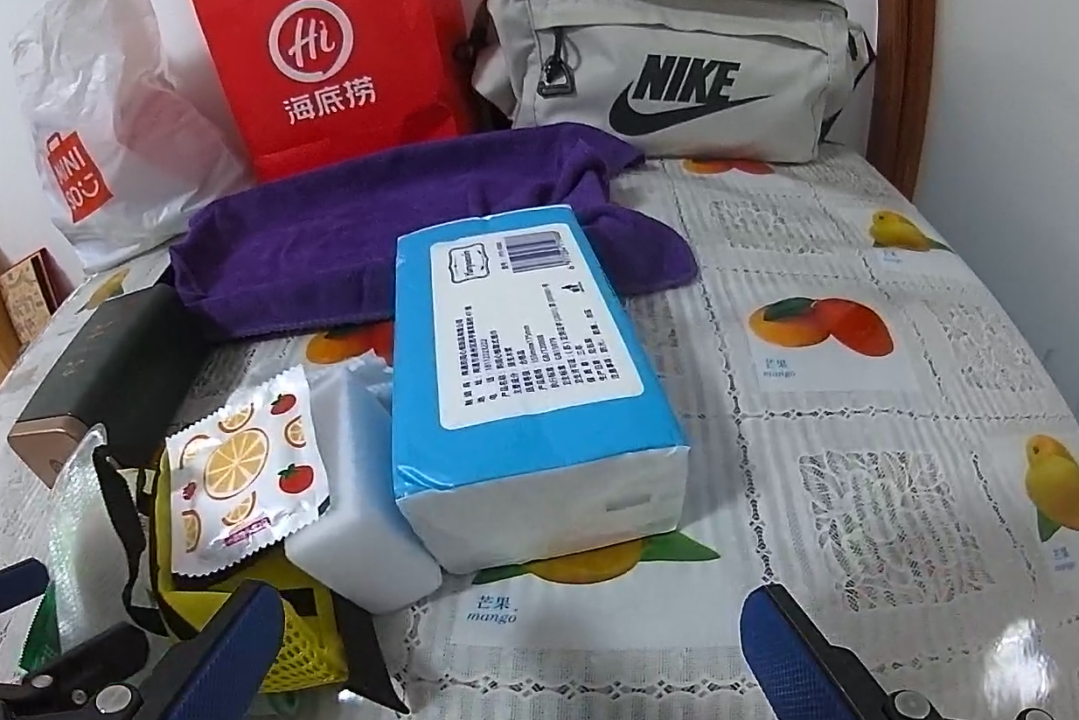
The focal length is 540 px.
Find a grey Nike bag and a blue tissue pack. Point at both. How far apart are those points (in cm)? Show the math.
Grey Nike bag: at (674, 62), depth ≈ 35.5 cm
Blue tissue pack: at (538, 437), depth ≈ 15.7 cm
Difference across the image ≈ 33.1 cm
Depth difference = 35.5 - 15.7 = 19.8 cm
Straight-line distance = √(difference across the image² + depth difference²) = √(33.1² + 19.8²) = 38.6 cm
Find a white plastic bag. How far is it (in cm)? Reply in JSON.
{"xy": [125, 153], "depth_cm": 36.6}
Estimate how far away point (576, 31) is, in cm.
35.9
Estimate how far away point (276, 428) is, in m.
0.17
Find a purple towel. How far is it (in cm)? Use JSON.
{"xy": [290, 255], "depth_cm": 37.9}
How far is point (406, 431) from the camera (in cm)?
16.7
